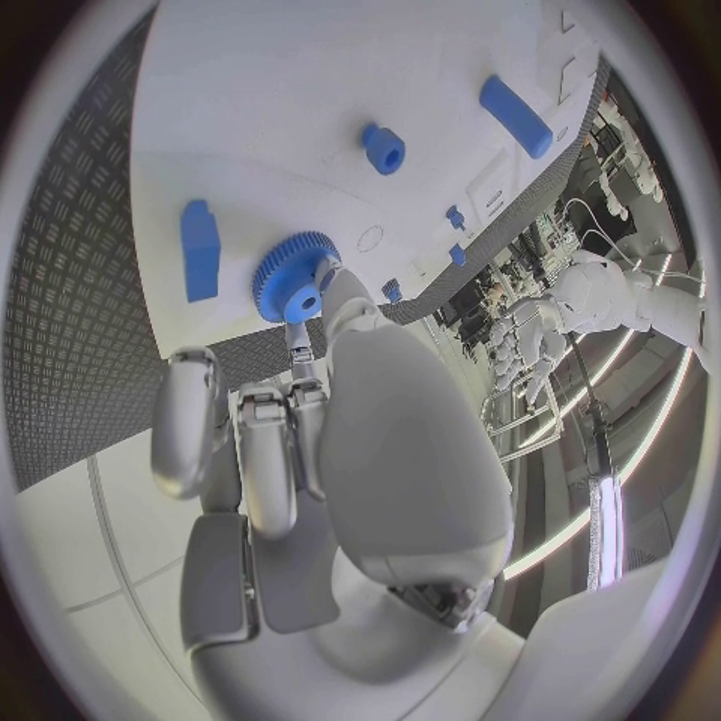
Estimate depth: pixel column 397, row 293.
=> 0.241 m
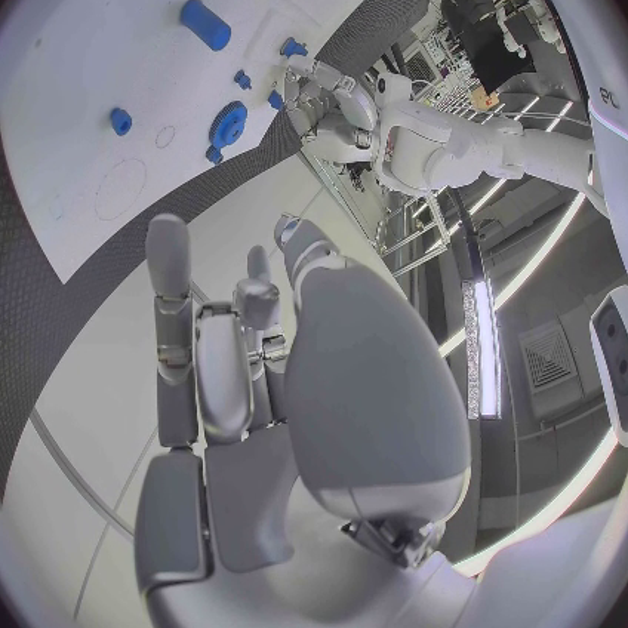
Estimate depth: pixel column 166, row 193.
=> 0.220 m
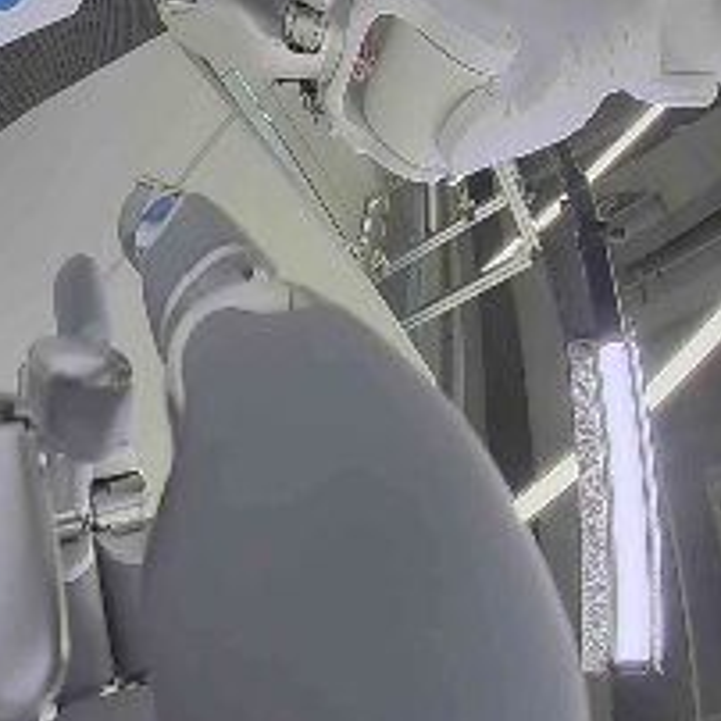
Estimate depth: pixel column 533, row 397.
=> 2.817 m
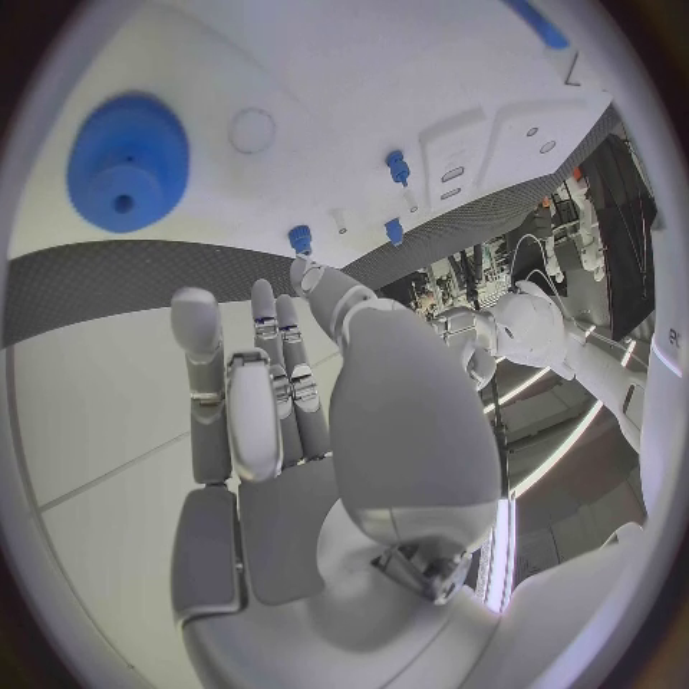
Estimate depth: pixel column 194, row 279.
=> 0.174 m
